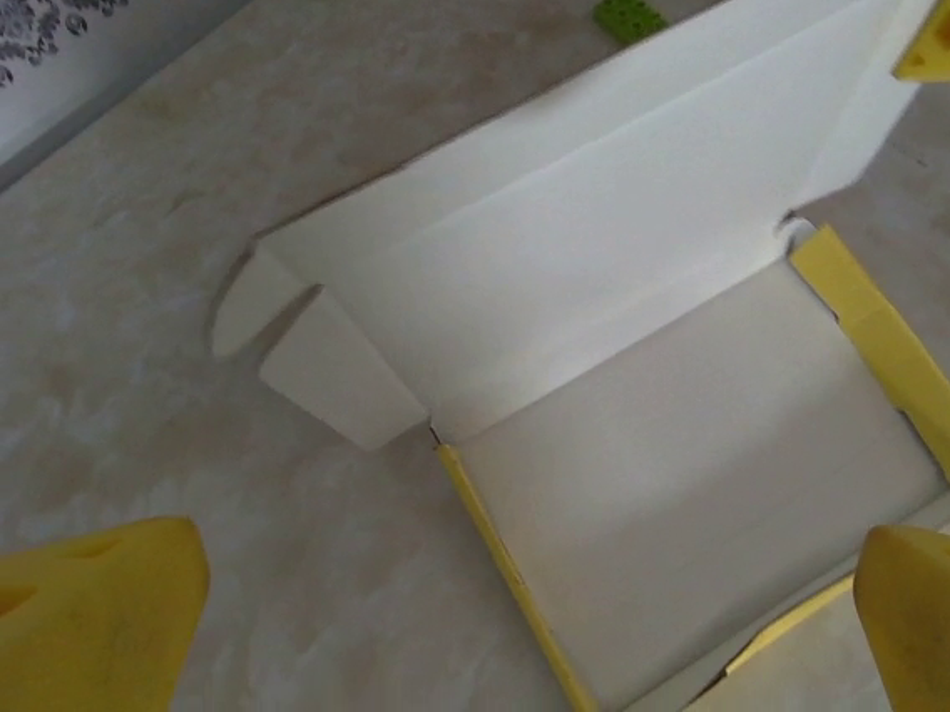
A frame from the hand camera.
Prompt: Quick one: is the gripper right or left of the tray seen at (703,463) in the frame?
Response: left

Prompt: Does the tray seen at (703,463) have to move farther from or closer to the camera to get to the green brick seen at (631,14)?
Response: farther

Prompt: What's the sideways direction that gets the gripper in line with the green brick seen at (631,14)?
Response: right

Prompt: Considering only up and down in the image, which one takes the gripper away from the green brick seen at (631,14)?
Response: down

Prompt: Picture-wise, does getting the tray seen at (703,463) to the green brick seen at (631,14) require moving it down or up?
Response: up

